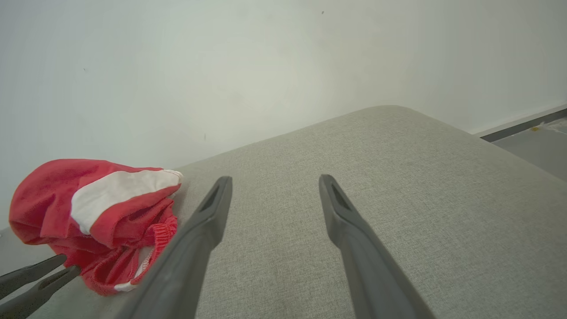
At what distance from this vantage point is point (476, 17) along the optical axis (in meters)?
0.523

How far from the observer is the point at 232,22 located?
1.569 ft

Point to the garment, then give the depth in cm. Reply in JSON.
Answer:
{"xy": [89, 212], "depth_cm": 19.3}

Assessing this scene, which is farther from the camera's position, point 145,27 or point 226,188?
point 145,27

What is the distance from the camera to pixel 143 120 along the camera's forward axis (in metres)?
0.556

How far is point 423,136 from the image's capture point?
0.325 metres

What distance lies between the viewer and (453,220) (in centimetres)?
19.8

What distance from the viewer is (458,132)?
12.38 inches

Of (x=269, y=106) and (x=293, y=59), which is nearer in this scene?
(x=293, y=59)

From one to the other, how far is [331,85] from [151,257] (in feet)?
1.798

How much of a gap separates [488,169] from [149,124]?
0.684 m

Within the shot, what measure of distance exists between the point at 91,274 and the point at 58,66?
53.6cm

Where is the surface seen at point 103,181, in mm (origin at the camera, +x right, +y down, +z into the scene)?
(-188, 5, 218)

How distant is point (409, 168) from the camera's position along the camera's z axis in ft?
0.879

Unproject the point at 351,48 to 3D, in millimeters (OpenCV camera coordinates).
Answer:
(167, -320, 535)

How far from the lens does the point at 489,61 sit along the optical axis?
586 millimetres

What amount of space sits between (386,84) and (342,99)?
0.127 m

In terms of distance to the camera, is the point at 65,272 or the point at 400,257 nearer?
the point at 400,257
